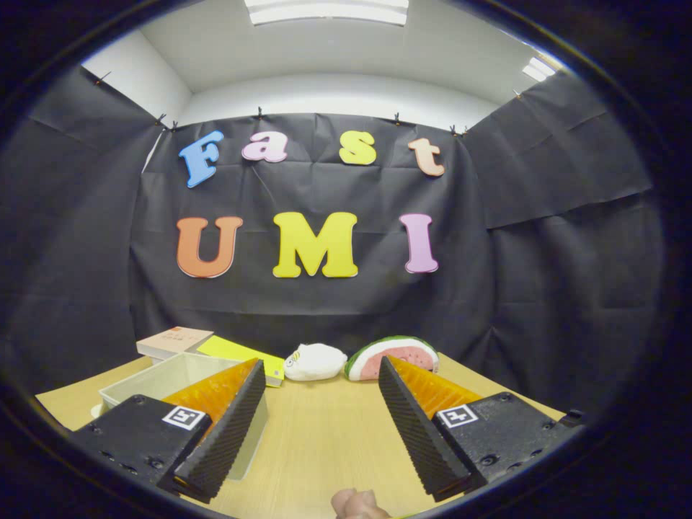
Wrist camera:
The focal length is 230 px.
the spot at (435, 164) depth (from camera): 1.09 meters
the spot at (410, 140) depth value: 1.10 meters
distance between the spot at (405, 171) and the spot at (435, 164): 0.22 meters
the spot at (175, 265) depth: 0.78 meters
distance from the spot at (175, 265) to the spot at (410, 140): 1.38 meters
deeper of the spot at (318, 393) and the spot at (468, 409): The spot at (318, 393)
the spot at (405, 171) or the spot at (137, 344) farther away: The spot at (405, 171)
Distance (the spot at (318, 393), the spot at (137, 344)): 0.52 meters
